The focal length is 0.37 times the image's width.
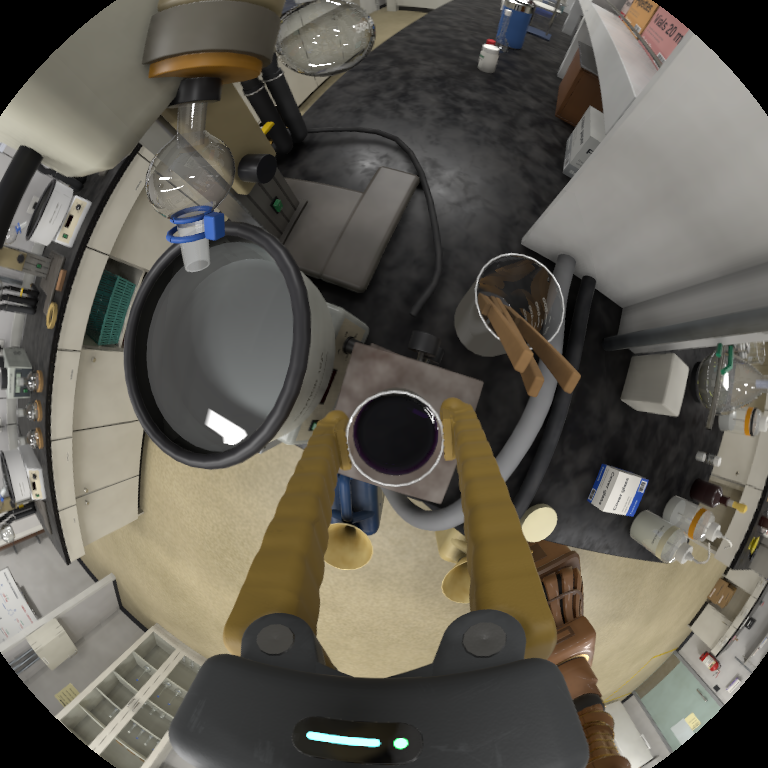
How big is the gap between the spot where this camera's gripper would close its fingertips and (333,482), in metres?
0.081

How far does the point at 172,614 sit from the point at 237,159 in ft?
10.357

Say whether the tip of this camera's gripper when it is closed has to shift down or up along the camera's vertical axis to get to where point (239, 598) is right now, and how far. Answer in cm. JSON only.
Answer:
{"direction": "down", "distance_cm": 2.3}

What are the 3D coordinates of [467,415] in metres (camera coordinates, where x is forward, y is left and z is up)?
(0.197, -0.060, -0.023)

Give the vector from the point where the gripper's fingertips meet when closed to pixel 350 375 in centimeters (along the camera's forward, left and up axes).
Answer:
(4.7, 4.3, 4.6)

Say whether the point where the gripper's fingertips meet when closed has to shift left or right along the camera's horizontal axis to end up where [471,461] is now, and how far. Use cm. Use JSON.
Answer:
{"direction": "right", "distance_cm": 3.2}

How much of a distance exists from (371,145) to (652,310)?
1.931 feet

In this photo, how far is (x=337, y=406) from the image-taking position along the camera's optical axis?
0.915ft

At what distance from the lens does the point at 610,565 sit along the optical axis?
1.148 meters

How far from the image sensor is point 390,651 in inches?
49.79

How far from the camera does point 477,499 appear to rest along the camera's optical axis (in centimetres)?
9.8

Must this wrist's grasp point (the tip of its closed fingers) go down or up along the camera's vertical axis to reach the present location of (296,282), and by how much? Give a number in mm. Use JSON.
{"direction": "up", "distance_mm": 121}

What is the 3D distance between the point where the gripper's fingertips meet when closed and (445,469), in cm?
8.3

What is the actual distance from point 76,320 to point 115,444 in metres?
0.772

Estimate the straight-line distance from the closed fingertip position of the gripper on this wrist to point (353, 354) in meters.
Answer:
0.090

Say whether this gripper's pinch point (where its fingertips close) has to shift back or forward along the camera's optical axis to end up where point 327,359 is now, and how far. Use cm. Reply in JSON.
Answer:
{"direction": "forward", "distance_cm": 6.8}

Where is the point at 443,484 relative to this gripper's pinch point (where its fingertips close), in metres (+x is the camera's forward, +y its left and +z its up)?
(0.043, -0.051, -0.066)

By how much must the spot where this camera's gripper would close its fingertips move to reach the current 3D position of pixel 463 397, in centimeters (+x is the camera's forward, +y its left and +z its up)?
(3.9, -6.8, 2.4)

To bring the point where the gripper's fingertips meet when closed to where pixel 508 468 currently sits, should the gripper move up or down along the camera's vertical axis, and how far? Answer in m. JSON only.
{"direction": "down", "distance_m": 0.080}

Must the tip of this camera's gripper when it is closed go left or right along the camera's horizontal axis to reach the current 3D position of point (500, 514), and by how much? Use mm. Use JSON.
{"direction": "right", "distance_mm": 30}
